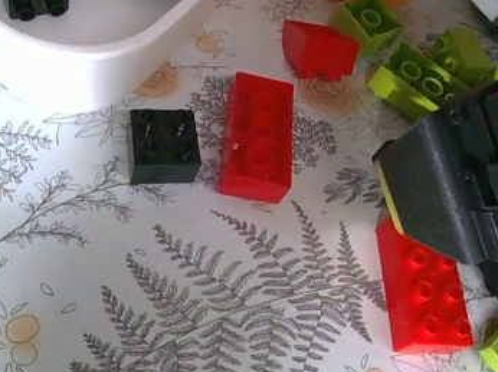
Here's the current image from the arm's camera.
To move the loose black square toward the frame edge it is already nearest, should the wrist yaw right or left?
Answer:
right
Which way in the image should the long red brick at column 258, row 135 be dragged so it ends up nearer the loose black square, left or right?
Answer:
left
